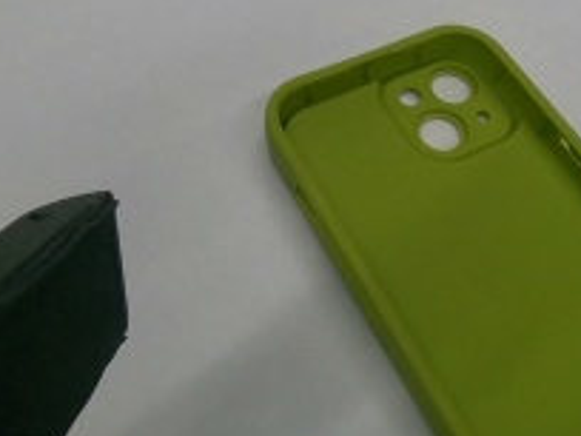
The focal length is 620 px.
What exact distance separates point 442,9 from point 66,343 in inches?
6.61

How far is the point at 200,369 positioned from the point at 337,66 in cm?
8.9

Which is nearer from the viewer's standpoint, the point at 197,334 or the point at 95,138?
the point at 197,334

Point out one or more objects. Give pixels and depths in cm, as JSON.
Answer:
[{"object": "case", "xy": [519, 263], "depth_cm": 15.7}]

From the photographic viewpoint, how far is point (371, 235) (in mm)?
159

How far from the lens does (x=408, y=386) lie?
0.14 metres

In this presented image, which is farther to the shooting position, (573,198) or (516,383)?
(573,198)

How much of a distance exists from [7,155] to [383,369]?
0.370 ft

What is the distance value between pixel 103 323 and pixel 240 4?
138mm

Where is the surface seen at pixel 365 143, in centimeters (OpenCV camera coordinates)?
(2.1, -2.1, 17.2)

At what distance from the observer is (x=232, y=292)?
0.15 m

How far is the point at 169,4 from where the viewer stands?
199mm

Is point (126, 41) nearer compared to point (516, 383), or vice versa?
point (516, 383)

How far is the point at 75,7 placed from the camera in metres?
0.20

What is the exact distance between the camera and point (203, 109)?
0.18m

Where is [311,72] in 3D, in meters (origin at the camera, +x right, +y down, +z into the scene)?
(0.006, -0.041, 0.172)

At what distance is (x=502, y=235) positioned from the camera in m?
0.16

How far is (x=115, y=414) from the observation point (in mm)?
140
